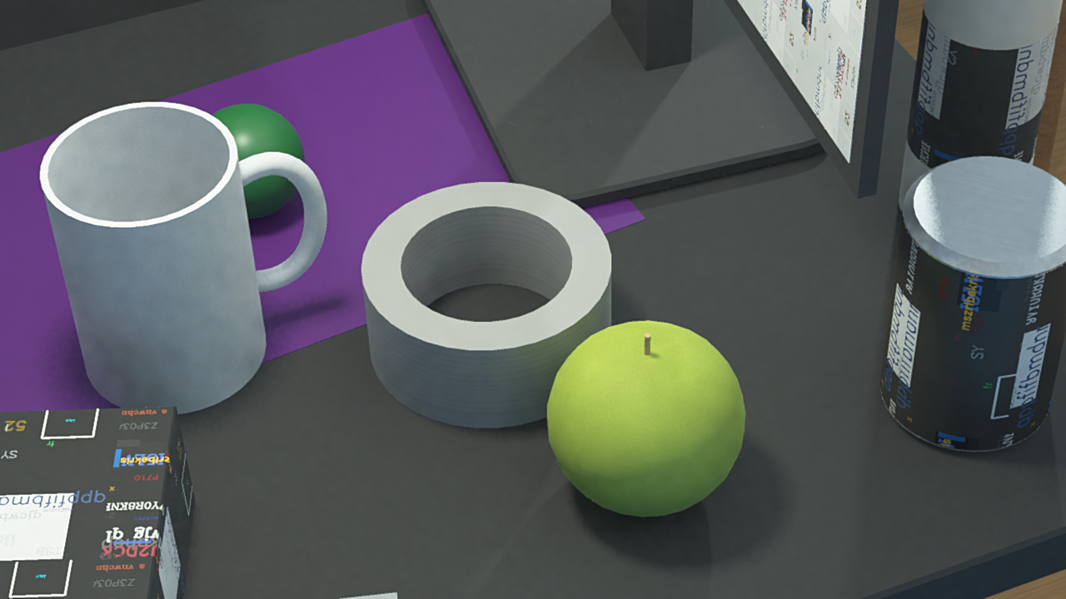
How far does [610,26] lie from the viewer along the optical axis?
43.91 inches

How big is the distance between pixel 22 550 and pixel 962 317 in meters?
0.381

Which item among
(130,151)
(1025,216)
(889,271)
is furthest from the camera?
(889,271)

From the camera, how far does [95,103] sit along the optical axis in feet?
3.586

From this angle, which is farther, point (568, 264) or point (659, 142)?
point (659, 142)

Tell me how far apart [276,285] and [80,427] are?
0.456ft

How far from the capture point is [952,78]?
0.938 m

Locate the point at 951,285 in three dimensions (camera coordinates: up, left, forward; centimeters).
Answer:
(0.5, -16.7, 83.8)

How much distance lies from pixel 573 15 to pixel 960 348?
35.3 cm

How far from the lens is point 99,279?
2.873 ft

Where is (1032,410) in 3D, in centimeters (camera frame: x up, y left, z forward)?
(-4.7, -21.2, 88.8)

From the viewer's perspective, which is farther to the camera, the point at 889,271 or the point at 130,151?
the point at 889,271

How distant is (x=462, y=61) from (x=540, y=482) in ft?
0.947

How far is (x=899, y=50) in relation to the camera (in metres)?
1.111

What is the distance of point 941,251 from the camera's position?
2.737 feet

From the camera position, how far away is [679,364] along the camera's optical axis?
0.839 meters

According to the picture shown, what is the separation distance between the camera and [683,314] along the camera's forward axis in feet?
3.175
